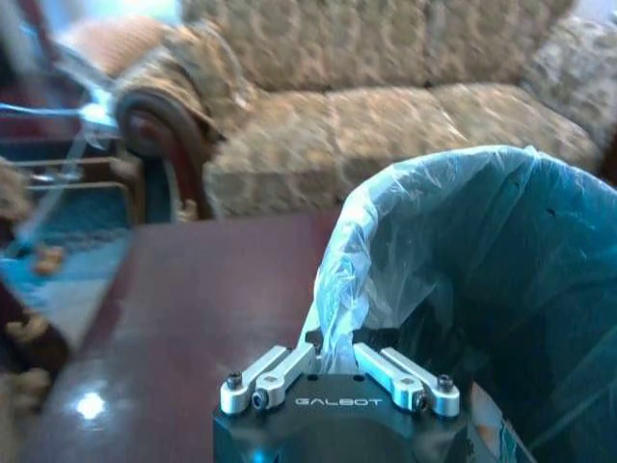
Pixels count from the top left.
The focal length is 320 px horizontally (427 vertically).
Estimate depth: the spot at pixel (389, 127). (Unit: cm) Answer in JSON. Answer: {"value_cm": 130.4}
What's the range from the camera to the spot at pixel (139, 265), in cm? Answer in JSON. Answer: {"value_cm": 78.9}
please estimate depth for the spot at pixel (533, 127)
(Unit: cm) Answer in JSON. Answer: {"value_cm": 131.1}
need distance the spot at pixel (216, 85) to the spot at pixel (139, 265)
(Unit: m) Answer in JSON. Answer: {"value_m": 0.722}
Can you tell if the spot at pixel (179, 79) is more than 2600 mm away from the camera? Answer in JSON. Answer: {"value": false}
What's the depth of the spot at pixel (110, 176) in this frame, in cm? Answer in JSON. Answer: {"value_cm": 135.7}
